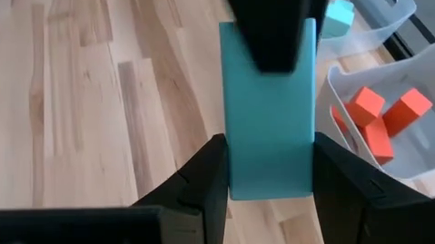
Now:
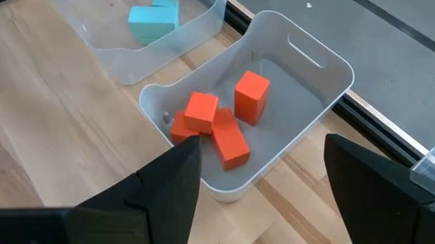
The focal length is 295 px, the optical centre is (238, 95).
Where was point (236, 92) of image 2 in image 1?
[399, 102]
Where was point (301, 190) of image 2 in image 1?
hidden
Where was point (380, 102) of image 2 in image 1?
out of view
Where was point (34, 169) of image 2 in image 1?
[201, 96]
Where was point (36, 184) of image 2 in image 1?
[202, 109]
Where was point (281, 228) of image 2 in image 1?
hidden
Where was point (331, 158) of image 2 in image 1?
on the gripper
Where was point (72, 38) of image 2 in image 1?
hidden
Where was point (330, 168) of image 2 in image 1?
on the gripper
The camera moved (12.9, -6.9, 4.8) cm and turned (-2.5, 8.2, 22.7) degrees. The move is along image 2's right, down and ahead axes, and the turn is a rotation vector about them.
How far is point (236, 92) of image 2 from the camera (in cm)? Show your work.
In image 1: (399, 102)
Lens distortion: small
Corrected for the turn = (399, 102) rotated by (2.5, -8.2, -22.7) degrees = (338, 38)
Shift in x = 338 - 236 = 102 px
Pixels from centre = 338 - 238 = 100 px
Depth = (focal length · move right - pixels from centre · move ahead) / shift = (295 · 12.9 - 100 · 4.8) / 102 = (3805.5 - 480) / 102 = 3325.5 / 102 = 32.6 cm
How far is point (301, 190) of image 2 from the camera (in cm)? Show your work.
In image 1: hidden, so can't triangulate
Estimated depth ≈ 32.5 cm
